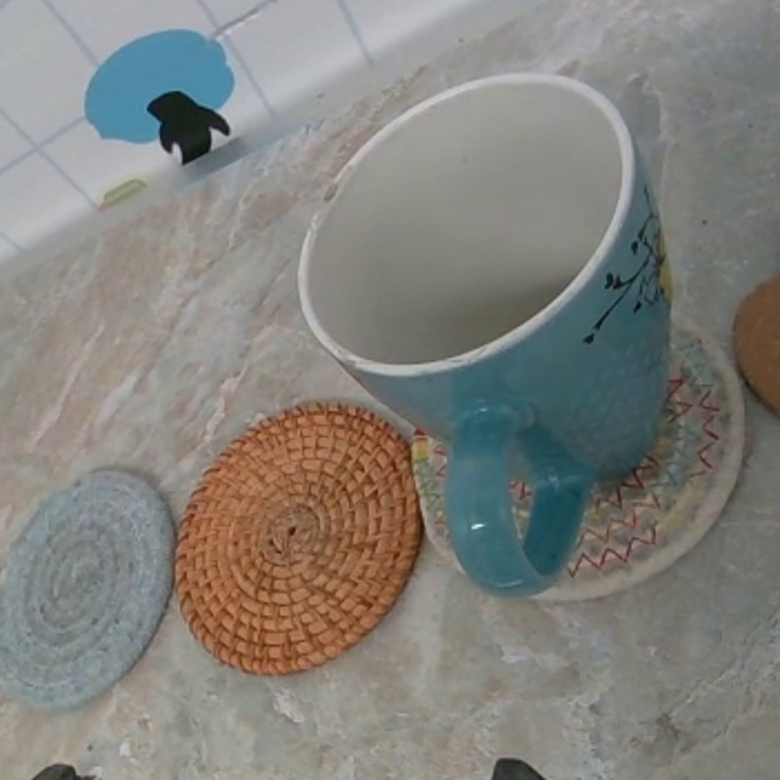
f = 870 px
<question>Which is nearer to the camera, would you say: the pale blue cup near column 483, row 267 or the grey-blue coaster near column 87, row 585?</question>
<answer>The pale blue cup</answer>
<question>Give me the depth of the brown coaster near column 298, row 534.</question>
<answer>32.4 cm</answer>
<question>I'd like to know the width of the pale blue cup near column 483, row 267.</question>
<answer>6.9 cm</answer>
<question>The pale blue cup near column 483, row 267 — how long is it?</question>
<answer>11.6 cm</answer>
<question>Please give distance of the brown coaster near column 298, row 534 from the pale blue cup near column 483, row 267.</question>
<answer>12.0 cm</answer>
